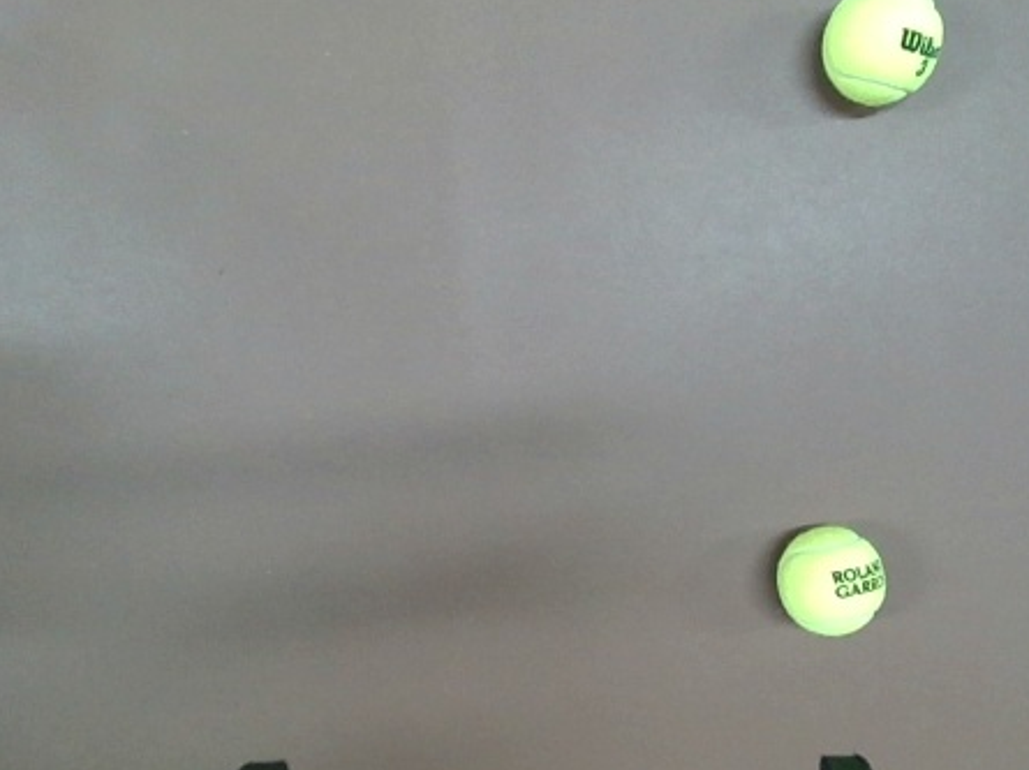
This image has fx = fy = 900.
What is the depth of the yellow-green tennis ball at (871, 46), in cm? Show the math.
True size ≈ 6.4 cm
Edges: (827, 69), (936, 14)
Size in the image = √((936 − 827)² + (69 − 14)²) = 122 px
Depth = focal length × true size / size in the image = 900 × 6.4 / 122 = 47.2 cm
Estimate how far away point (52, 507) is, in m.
0.60
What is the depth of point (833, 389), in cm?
58.1
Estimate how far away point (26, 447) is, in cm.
59.5
